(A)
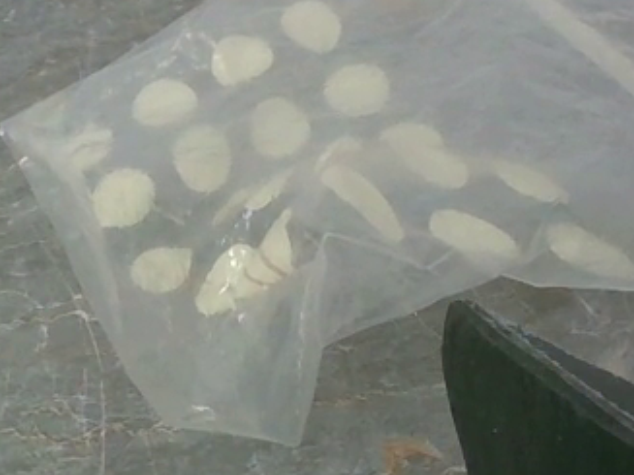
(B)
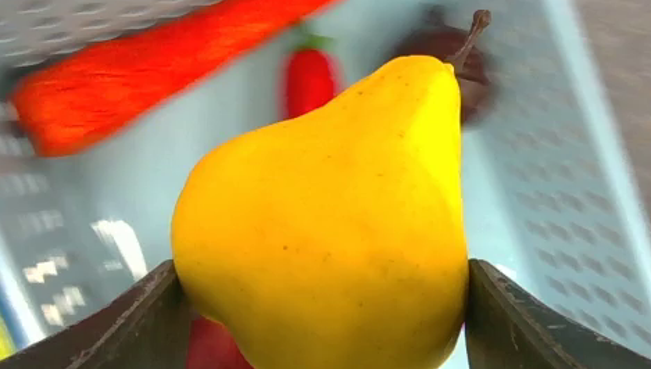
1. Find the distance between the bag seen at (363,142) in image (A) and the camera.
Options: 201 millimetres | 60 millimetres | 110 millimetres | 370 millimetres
370 millimetres
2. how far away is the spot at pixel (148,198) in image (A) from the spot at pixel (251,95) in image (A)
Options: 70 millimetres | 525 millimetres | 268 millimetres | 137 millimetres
70 millimetres
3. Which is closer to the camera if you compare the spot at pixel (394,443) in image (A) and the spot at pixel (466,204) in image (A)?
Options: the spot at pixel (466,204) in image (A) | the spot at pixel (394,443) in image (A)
the spot at pixel (394,443) in image (A)
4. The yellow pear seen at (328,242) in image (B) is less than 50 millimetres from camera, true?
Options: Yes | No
No
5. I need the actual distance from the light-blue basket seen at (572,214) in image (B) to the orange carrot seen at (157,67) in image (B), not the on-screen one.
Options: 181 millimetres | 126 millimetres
181 millimetres
